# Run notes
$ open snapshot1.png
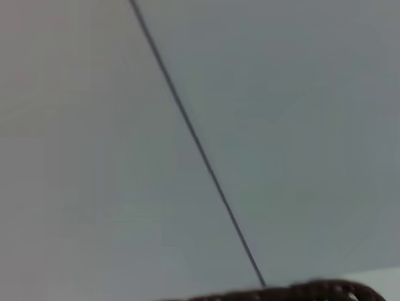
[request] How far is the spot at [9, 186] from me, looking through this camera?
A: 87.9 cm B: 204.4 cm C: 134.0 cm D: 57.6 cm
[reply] D
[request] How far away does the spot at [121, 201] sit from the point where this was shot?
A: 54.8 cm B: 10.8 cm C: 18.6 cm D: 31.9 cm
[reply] A
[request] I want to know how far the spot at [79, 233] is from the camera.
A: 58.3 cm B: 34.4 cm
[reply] A
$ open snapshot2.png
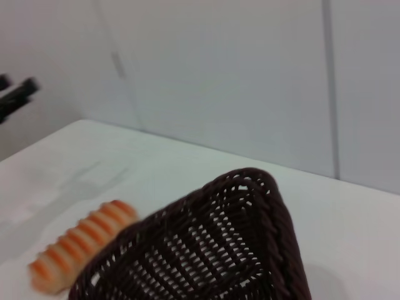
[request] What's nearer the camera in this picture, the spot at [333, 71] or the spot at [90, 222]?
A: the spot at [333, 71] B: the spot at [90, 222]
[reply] A
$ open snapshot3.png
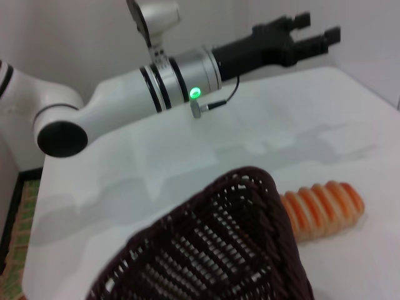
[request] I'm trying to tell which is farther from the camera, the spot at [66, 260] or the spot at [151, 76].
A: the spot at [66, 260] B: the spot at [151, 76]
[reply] A
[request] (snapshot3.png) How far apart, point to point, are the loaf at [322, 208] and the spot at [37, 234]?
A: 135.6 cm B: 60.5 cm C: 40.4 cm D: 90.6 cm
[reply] C
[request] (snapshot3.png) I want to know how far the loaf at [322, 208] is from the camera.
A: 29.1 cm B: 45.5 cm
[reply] B
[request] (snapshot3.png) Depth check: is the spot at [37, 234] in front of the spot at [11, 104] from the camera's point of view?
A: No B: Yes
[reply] A
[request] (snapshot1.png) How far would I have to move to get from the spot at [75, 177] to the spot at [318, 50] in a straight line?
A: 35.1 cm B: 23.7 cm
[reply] B
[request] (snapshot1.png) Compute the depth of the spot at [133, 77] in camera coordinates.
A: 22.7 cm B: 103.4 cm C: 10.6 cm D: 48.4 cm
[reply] D
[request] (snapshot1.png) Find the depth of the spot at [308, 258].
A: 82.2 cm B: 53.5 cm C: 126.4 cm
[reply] B
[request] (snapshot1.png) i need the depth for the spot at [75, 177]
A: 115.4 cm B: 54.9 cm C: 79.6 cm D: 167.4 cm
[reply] B
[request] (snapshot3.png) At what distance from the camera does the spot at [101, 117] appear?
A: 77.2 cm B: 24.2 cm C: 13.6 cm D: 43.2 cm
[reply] D
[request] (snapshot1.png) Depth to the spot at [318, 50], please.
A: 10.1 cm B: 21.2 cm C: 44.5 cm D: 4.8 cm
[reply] C
